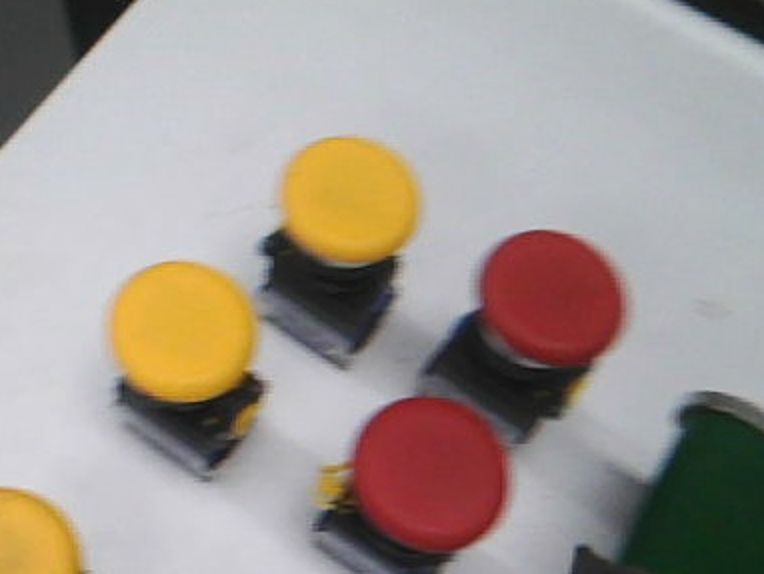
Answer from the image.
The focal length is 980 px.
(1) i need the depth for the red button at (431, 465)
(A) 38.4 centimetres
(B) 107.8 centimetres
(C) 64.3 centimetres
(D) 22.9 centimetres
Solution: (D) 22.9 centimetres
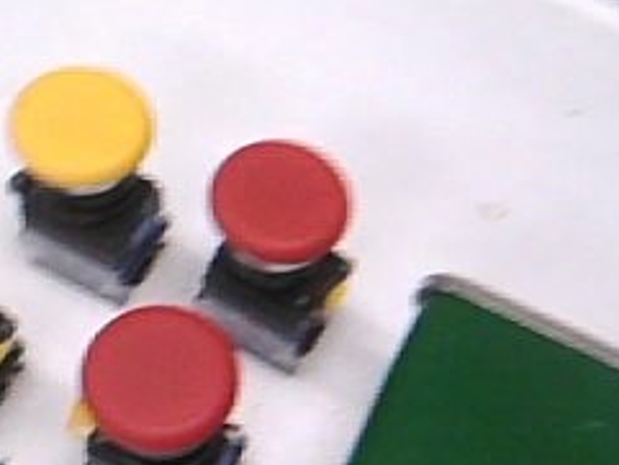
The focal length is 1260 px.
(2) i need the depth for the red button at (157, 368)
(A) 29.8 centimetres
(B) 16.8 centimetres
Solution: (A) 29.8 centimetres
